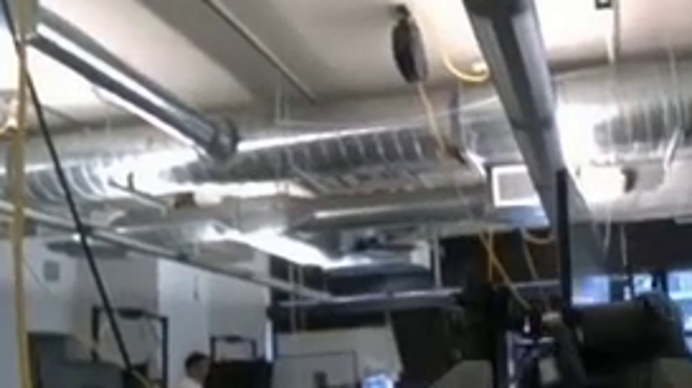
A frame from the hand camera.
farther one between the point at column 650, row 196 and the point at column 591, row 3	the point at column 650, row 196
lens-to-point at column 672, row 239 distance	506 centimeters
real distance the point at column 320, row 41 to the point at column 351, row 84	48 centimeters
